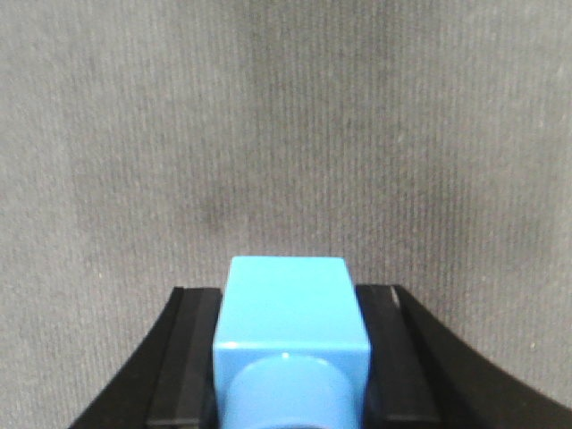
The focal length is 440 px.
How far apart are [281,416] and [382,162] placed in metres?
0.098

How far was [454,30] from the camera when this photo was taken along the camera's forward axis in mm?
141

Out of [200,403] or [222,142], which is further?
[222,142]

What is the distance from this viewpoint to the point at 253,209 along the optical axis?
15.5 cm

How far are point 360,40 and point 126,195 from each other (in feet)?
0.312

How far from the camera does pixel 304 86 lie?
14.6 centimetres

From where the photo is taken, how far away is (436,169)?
0.488 feet

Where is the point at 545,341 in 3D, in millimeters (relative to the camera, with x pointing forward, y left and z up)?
(157, -92, -50)

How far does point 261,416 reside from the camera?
0.071 m

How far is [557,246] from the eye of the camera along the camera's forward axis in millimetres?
151

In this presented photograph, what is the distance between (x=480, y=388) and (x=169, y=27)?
133 mm

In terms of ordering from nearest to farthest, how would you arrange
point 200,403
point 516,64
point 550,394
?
point 200,403 → point 516,64 → point 550,394

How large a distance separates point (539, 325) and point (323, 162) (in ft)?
0.313

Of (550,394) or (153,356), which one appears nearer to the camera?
(153,356)

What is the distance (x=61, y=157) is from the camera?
0.155 meters

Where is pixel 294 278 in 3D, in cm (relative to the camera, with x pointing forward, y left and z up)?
(10.1, -0.2, -1.8)

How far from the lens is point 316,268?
10.6 centimetres

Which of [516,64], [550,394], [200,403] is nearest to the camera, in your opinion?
[200,403]

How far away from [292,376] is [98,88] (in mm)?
119

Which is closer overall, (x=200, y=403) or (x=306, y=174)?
(x=200, y=403)

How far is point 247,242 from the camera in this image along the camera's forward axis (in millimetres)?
157

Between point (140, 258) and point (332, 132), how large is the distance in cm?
8.2

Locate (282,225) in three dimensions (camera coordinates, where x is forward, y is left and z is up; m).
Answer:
(0.155, 0.001, -0.009)
